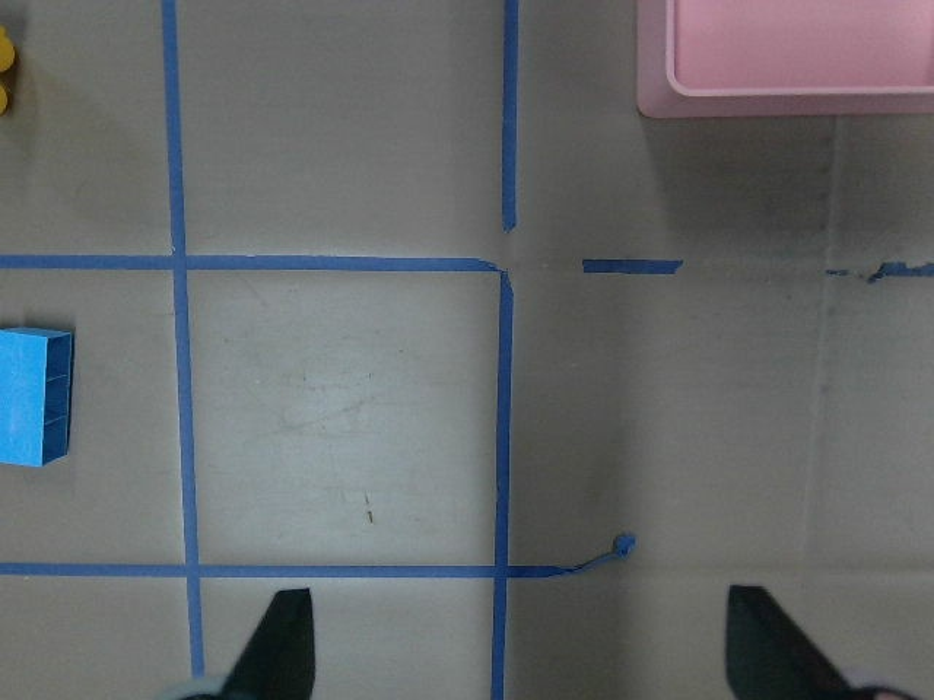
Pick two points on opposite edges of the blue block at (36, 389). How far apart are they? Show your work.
True span ~ 9.8 cm
Endpoints: (36, 328), (36, 465)
Apparent span = 465 - 328 = 137 px
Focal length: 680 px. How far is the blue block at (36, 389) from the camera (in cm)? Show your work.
Depth = focal length * true span / apparent span = 680 * 9.8 / 137 = 48.6 cm
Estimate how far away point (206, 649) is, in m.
0.538
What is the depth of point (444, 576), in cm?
53.2
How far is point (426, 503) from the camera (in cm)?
52.4
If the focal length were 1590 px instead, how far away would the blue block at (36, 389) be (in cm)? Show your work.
Depth = focal length * true span / apparent span = 1590 * 9.8 / 137 = 113.7 cm
